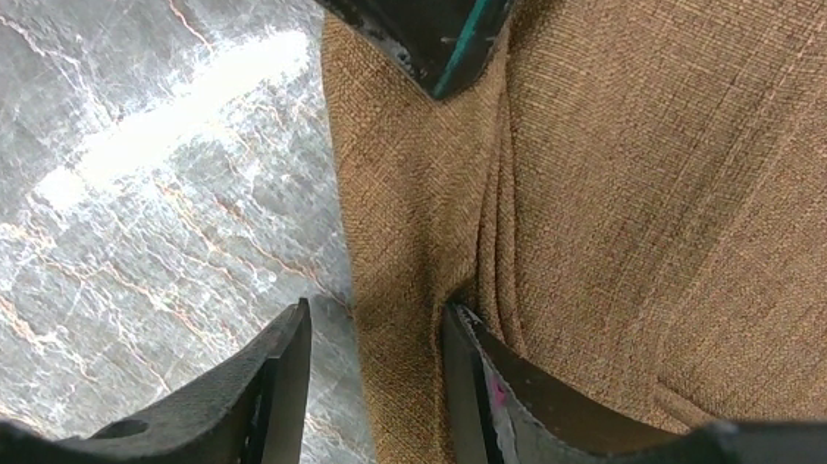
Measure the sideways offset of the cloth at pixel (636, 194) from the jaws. right 6.6 cm
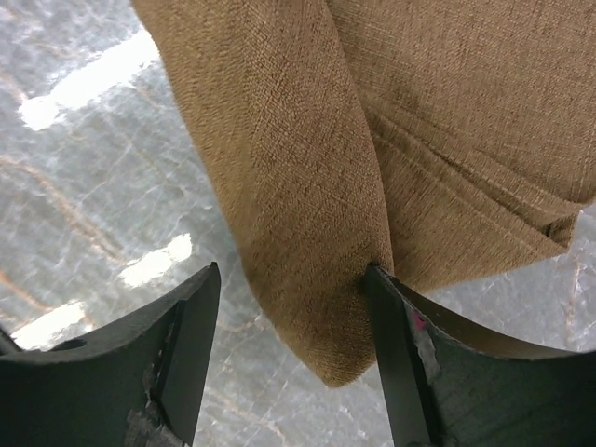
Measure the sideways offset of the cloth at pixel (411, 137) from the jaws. right 4.9 cm
